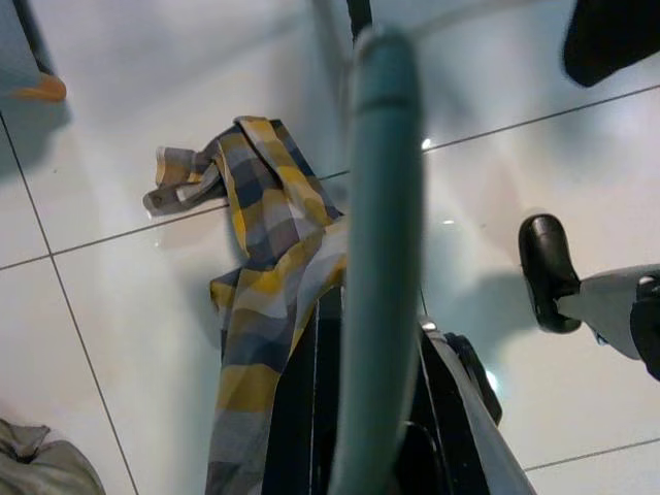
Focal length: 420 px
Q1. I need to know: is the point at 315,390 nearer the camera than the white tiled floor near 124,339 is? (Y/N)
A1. Y

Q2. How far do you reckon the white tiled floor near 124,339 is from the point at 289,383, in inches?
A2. 27.7 inches

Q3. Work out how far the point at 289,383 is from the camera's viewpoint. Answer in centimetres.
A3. 7.9 centimetres

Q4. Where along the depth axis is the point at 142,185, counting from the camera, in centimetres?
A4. 65.7 centimetres

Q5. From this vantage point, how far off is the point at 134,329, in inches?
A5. 26.9 inches

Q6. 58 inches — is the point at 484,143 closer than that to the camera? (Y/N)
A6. Y

